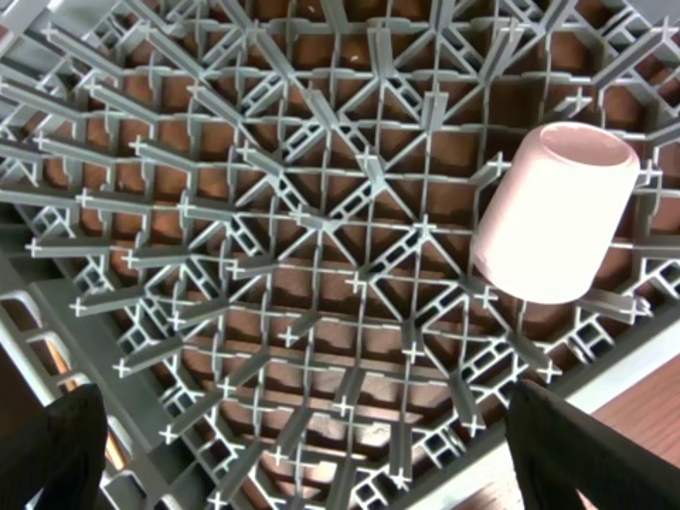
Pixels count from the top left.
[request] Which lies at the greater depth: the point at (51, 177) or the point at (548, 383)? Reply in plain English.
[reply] Ranking the point at (51, 177) and the point at (548, 383) by depth, the farther comes out as the point at (51, 177).
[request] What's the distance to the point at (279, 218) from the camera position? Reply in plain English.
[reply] Relative to the camera, the point at (279, 218) sits at a depth of 35.8 centimeters.
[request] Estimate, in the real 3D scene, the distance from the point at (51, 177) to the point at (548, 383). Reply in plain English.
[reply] In the real scene, the point at (51, 177) and the point at (548, 383) are separated by 44.0 centimeters, point to point.
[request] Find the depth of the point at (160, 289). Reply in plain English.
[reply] The camera's distance to the point at (160, 289) comes out to 37.9 centimeters.
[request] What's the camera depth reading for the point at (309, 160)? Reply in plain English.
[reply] The picture puts the point at (309, 160) at a depth of 35.8 centimeters.
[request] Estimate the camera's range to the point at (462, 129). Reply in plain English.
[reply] From the lens, the point at (462, 129) is about 33.6 centimeters away.
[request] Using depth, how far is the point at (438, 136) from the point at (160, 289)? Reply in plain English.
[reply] Measured in 3D, the distance from the point at (438, 136) to the point at (160, 289) is 25.4 centimeters.
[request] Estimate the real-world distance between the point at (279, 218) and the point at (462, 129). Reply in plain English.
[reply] distance from the point at (279, 218) to the point at (462, 129) is roughly 15.0 centimeters
